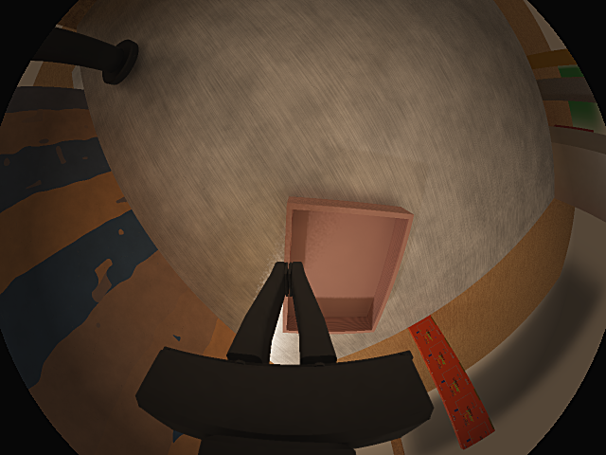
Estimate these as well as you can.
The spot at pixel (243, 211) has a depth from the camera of 266 mm.
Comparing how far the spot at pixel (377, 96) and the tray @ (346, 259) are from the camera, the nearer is the spot at pixel (377, 96).
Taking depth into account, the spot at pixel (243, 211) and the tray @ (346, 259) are 164 mm apart.
